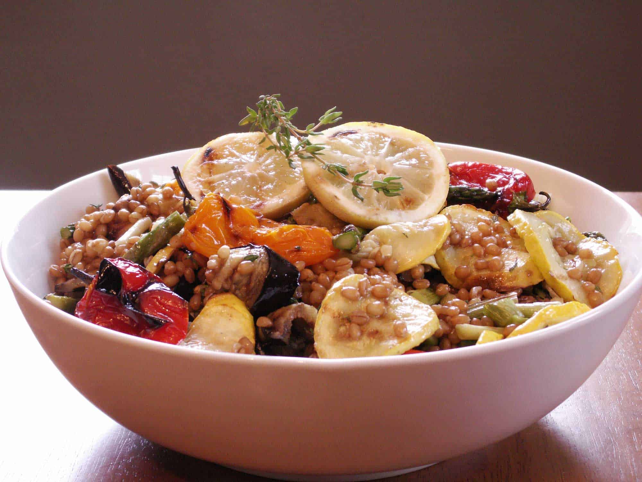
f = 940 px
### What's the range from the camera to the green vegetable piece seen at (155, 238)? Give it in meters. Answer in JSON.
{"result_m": 0.362}

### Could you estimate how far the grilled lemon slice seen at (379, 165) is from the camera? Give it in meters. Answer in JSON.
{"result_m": 0.381}

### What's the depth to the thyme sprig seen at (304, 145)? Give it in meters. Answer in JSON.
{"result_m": 0.367}

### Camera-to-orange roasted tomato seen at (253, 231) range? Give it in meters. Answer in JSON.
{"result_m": 0.351}

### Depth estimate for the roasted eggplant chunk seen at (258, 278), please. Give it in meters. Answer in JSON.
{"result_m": 0.323}

